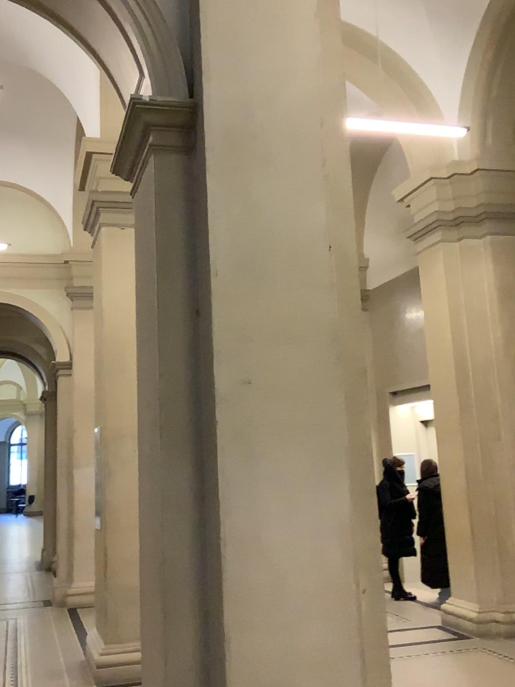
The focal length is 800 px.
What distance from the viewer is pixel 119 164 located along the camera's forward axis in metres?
3.43

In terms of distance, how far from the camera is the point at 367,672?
315cm

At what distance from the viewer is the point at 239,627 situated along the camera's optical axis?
2.94 m

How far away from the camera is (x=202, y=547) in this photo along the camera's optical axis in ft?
10.3

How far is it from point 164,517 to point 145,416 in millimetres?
403

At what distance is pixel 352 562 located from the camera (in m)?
3.14

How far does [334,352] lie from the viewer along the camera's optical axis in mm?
3184

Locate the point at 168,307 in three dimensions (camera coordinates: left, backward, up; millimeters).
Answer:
(356, -3186, 145)

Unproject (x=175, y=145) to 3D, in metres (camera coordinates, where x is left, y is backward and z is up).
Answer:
(0.34, -3.27, 0.82)

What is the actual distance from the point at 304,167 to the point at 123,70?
1283mm

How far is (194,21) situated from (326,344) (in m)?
1.47

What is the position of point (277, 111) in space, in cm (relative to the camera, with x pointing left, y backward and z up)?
(-8, -330, 97)

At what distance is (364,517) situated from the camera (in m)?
3.25

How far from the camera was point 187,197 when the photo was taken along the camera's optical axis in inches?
127

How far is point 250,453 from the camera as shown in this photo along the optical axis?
304 centimetres
